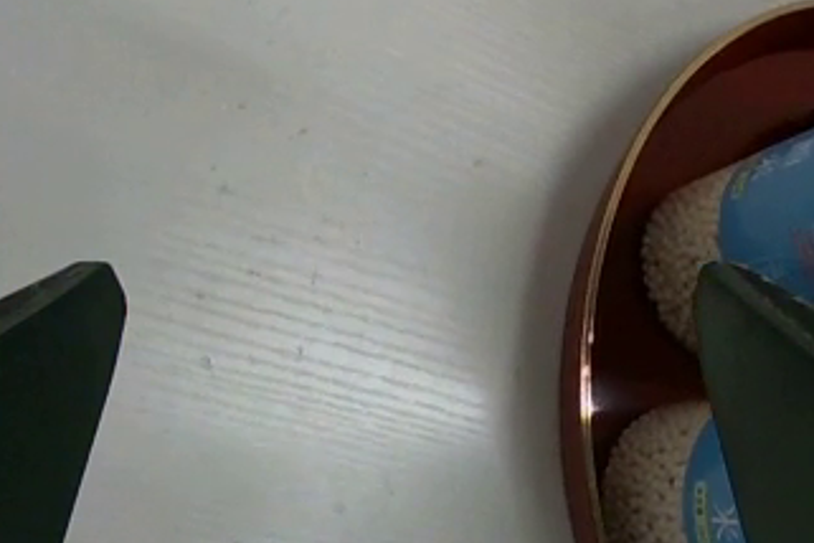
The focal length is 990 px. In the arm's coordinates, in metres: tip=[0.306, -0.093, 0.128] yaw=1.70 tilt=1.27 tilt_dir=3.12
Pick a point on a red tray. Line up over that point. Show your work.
Red tray: at (805, 62)
Spot straight below the gripper: (214, 388)
Error right in the image ≈ 0.206 m
Error up in the image ≈ 0.128 m
Image right, in the arm's axes = (cos(yaw), sin(yaw)) = (cos(1.70), sin(1.70)) = (-0.129, 0.992)
Image up, in the arm's axes = (-sin(yaw), cos(yaw)) = (-0.992, -0.129)
Move = error right × image right + error up × image up = 0.206 × (-0.129, 0.992) + 0.128 × (-0.992, -0.129) = (-0.154, 0.188) m
Target = tip + move = (0.306, -0.093) + (-0.154, 0.188) = (0.152, 0.095) m
Length of the move = √((-0.154)² + 0.188²) = 0.243 m
Lined up already (within 0.02 m)? 0.243 ≥ 0.02, so no
